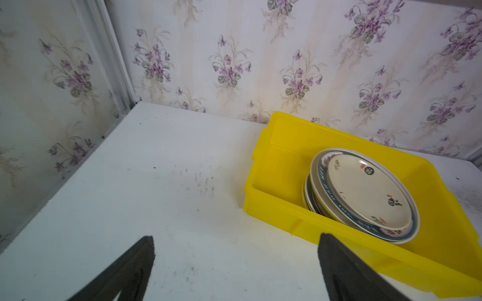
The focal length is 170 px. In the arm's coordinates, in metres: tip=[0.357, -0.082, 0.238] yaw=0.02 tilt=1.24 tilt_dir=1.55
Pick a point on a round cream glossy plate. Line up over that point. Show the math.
Round cream glossy plate: pixel (365, 189)
Where the gripper would land: (219, 295)
Gap right in the picture ≈ 0.289 m
Gap up in the picture ≈ 0.153 m
Picture right, in the arm's axes = (cos(yaw), sin(yaw)) = (cos(0.02), sin(0.02)) = (1.000, 0.020)
Picture up, in the arm's axes = (-sin(yaw), cos(yaw)) = (-0.020, 1.000)
Move = gap right * picture right + gap up * picture up = 0.289 * (1.000, 0.020) + 0.153 * (-0.020, 1.000) = (0.286, 0.159) m
Target = tip + move = (0.357, -0.082) + (0.286, 0.159) = (0.643, 0.077) m
Length of the move = sqrt(0.286^2 + 0.159^2) = 0.327 m
Lined up already (within 0.02 m)? 0.327 >= 0.02, so no
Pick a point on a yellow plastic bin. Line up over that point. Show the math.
Yellow plastic bin: pixel (435, 264)
Where the gripper would land: (219, 295)
Gap right in the picture ≈ 0.290 m
Gap up in the picture ≈ 0.022 m
Picture right, in the arm's axes = (cos(yaw), sin(yaw)) = (cos(0.02), sin(0.02)) = (1.000, 0.020)
Picture up, in the arm's axes = (-sin(yaw), cos(yaw)) = (-0.020, 1.000)
Move = gap right * picture right + gap up * picture up = 0.290 * (1.000, 0.020) + 0.022 * (-0.020, 1.000) = (0.290, 0.028) m
Target = tip + move = (0.357, -0.082) + (0.290, 0.028) = (0.647, -0.054) m
Length of the move = sqrt(0.290^2 + 0.028^2) = 0.291 m
Lined up already (within 0.02 m)? 0.291 >= 0.02, so no
